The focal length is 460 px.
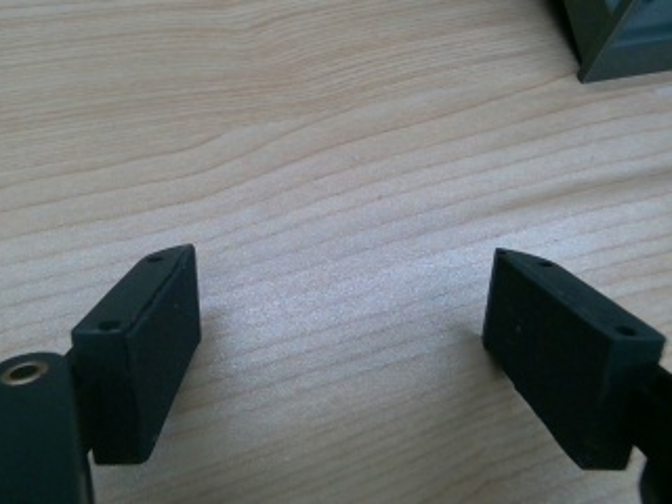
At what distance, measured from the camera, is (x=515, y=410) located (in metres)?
0.108

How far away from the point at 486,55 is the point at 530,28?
0.99 inches

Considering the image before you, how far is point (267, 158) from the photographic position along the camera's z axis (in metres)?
0.137

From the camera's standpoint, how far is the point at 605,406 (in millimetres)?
64

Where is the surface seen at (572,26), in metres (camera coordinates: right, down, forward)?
(0.083, -0.080, 0.166)

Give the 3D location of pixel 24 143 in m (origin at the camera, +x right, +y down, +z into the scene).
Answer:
(-0.096, -0.033, 0.133)

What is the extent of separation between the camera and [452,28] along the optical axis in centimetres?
17.2

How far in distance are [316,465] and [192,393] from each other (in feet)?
0.106

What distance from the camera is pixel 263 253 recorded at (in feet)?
0.399

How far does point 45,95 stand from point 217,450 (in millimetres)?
126

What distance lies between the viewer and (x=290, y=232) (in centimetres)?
12.5

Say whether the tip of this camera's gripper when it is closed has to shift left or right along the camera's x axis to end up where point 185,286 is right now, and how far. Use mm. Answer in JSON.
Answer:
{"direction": "left", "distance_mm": 29}

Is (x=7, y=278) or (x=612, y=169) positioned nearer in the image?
(x=7, y=278)

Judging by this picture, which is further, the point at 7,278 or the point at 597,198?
the point at 597,198

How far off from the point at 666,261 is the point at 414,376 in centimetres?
7.7

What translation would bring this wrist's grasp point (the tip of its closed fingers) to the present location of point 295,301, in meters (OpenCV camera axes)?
(-0.011, 0.005, 0.002)

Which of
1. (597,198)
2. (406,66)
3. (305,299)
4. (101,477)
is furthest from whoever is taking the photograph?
(406,66)

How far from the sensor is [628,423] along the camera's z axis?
6.5 cm

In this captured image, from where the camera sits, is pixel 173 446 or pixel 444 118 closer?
pixel 173 446

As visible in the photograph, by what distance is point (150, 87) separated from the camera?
0.483 feet

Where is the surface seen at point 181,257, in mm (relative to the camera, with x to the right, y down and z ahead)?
(-29, 1, 84)

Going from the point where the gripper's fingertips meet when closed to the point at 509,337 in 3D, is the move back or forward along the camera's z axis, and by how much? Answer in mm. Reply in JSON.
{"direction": "back", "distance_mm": 25}

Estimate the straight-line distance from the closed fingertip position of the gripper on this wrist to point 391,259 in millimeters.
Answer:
18

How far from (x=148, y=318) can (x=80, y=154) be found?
0.091m

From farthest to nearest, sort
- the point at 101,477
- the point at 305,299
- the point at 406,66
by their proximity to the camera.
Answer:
the point at 406,66 → the point at 305,299 → the point at 101,477

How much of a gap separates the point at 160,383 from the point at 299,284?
0.052m

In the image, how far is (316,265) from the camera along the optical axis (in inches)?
4.78
